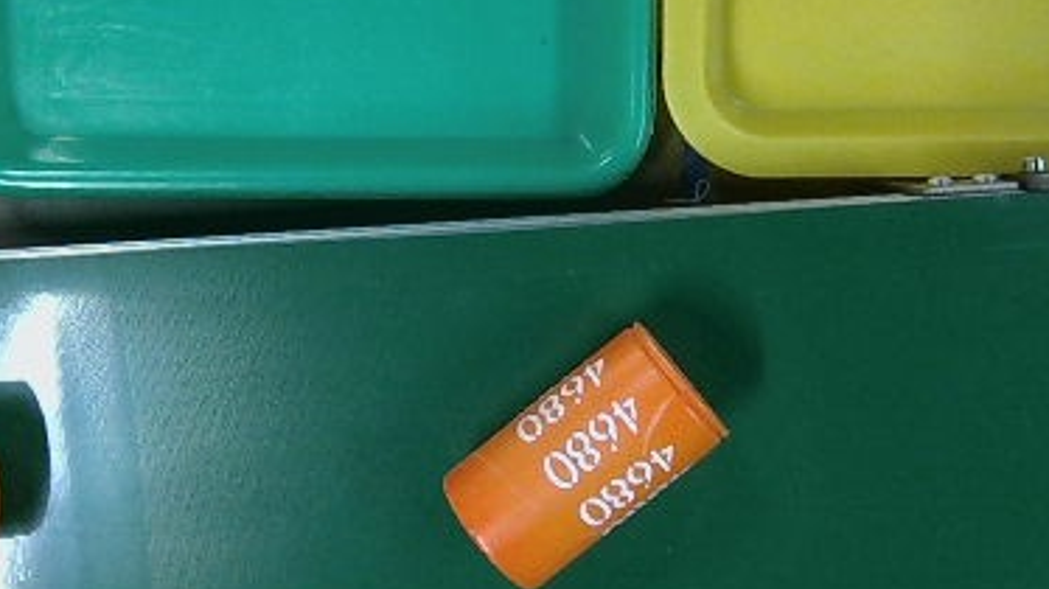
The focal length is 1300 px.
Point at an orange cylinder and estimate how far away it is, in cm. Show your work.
Location: (626, 424)
Edges: (478, 541), (684, 377)
Apparent size = √((684 - 478)² + (541 - 377)²) = 263 px
Physical size ≈ 8.1 cm
Distance = focal length × physical size / apparent size = 1300 × 8.1 / 263 = 40.0 cm
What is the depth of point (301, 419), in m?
0.43
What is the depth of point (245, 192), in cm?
45.5
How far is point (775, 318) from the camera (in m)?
0.42
